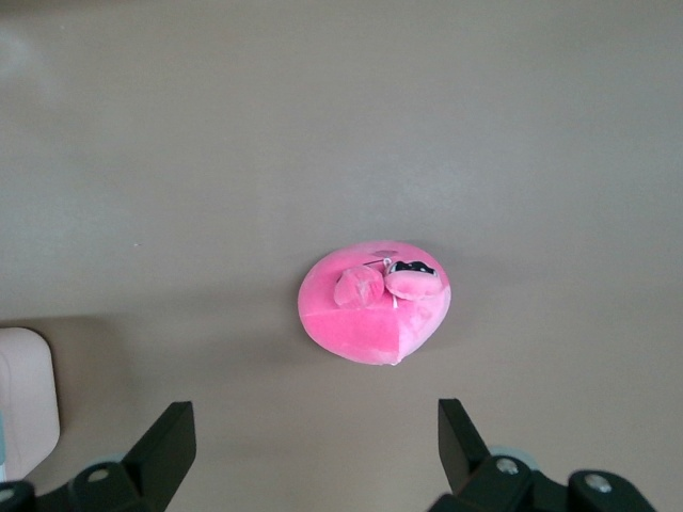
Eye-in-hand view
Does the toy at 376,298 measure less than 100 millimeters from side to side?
no

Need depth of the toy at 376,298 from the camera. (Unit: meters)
0.443 meters

